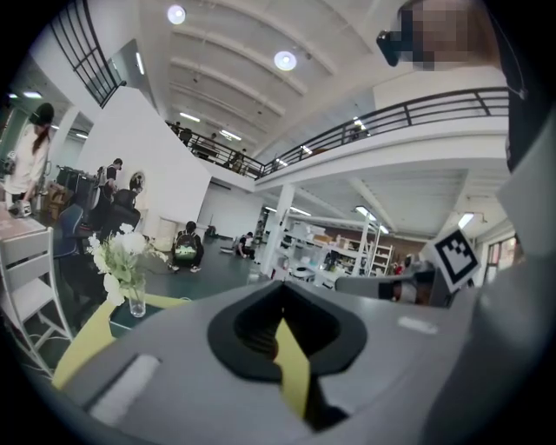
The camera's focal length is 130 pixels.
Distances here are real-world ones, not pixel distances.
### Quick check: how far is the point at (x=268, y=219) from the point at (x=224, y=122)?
approx. 566 cm

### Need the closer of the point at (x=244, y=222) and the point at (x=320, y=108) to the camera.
the point at (x=320, y=108)

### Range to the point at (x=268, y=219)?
approx. 657 cm

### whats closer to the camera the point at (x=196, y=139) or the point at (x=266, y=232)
the point at (x=196, y=139)

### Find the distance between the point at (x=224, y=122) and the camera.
approx. 567 cm

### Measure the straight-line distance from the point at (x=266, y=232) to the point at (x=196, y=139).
approx. 508 cm

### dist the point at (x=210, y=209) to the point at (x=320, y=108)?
approx. 544 cm

